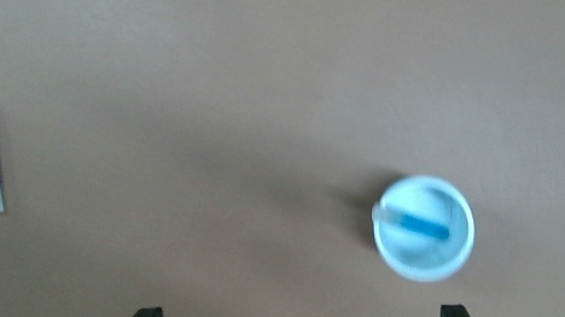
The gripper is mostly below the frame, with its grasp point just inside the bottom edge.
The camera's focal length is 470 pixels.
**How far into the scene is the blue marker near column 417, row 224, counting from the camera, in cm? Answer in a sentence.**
The distance between the lens and the blue marker near column 417, row 224 is 49.6 cm.

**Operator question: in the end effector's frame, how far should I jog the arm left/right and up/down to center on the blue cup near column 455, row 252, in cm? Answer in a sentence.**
Move the gripper 12.5 cm to the right and 7.1 cm down.

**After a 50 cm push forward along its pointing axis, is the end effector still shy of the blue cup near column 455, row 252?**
no

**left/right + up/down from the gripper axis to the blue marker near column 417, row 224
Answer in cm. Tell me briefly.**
You'd move 10.2 cm to the right and 6.5 cm down.

